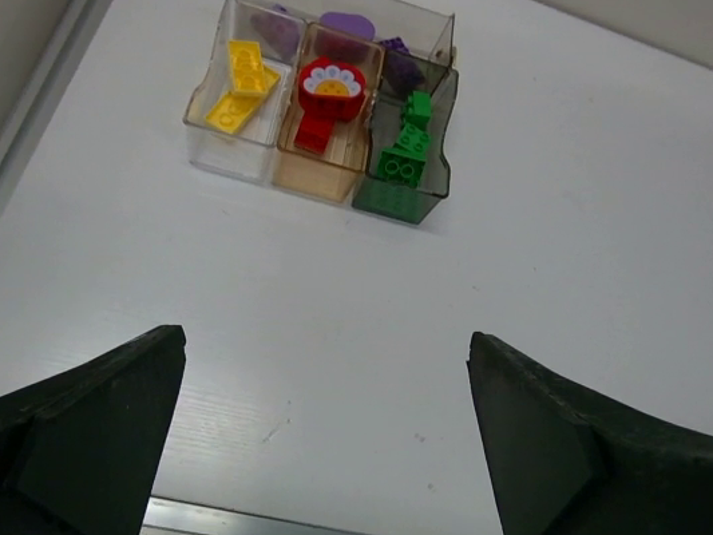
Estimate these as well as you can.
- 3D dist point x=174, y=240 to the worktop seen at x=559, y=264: 39.6 cm
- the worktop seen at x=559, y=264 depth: 57.0 cm
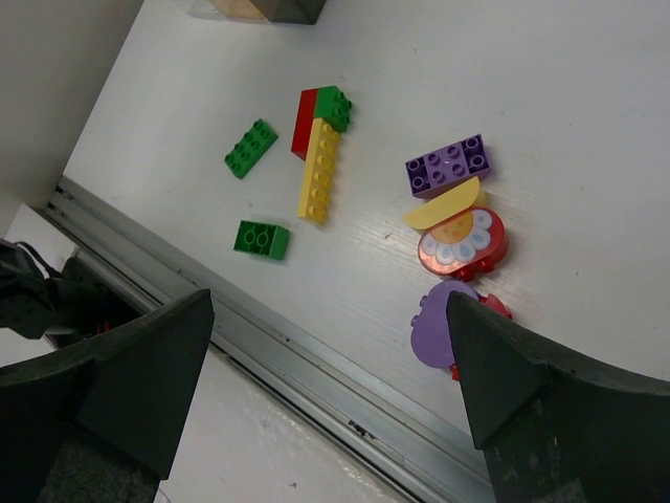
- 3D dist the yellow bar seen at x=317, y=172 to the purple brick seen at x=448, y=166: 11.8 cm
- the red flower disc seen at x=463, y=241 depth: 29.3 cm
